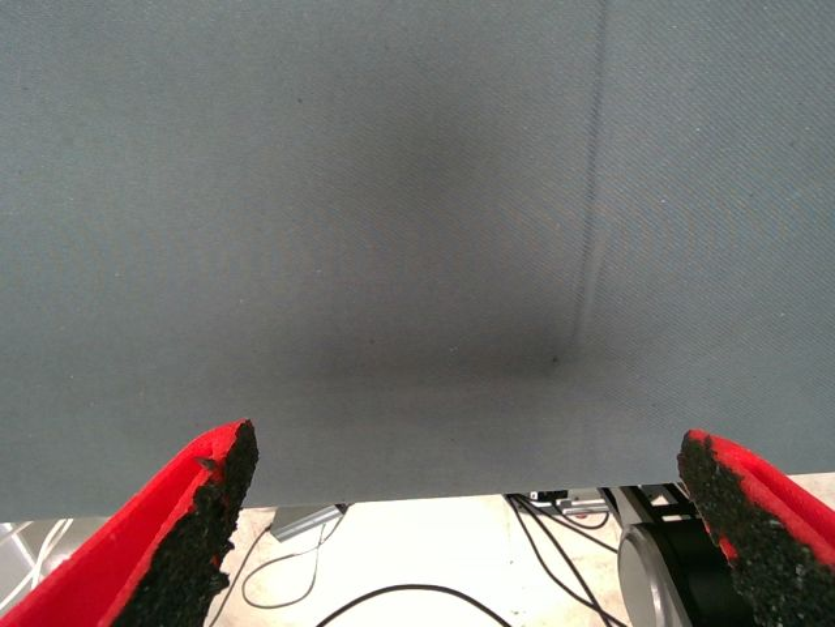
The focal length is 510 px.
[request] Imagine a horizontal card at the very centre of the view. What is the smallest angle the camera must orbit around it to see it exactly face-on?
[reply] 27°
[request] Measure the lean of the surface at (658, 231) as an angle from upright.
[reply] 90°
